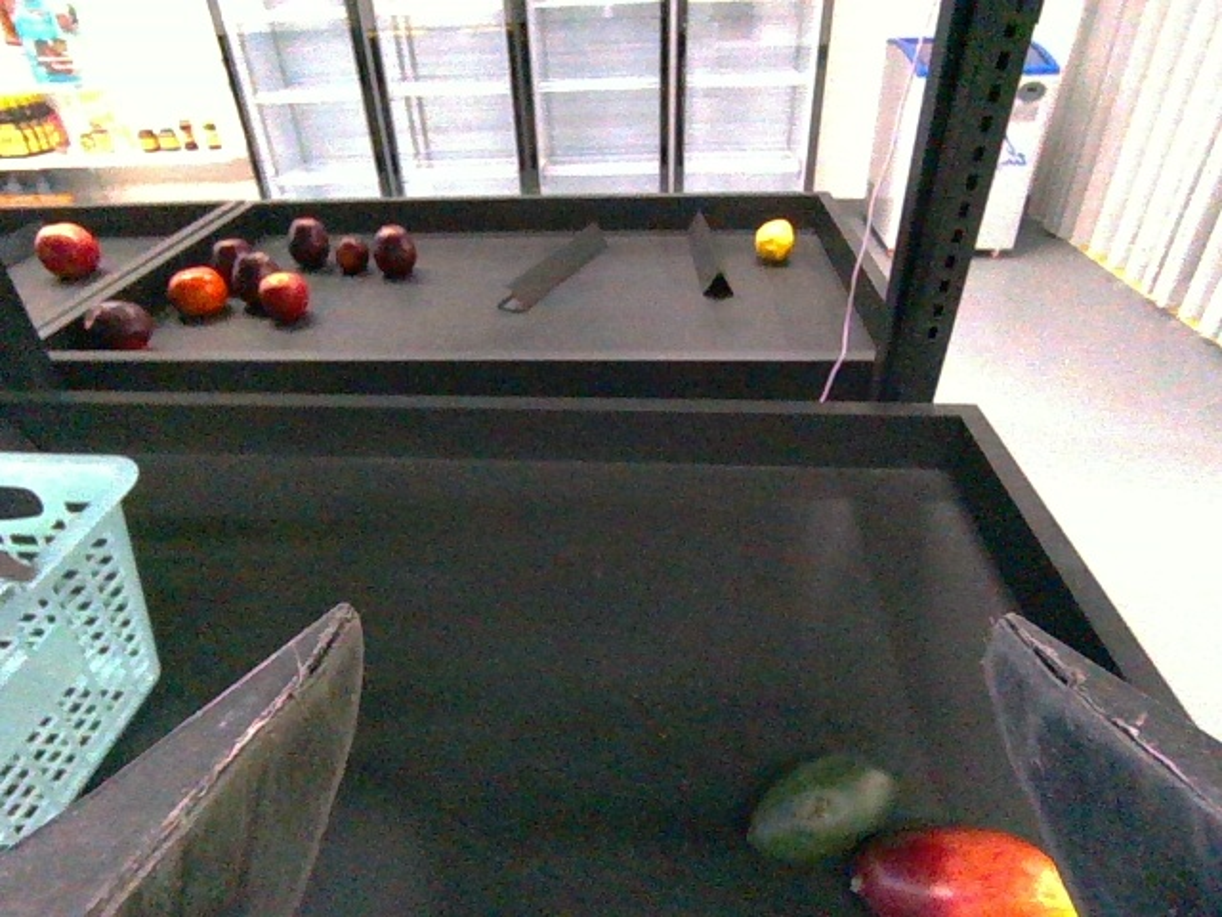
In terms of distance to the camera, between the dark table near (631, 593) and the dark green oblong fruit the larger belongs to the dark table.
The physical length of the dark green oblong fruit comes to roughly 9.0 cm.
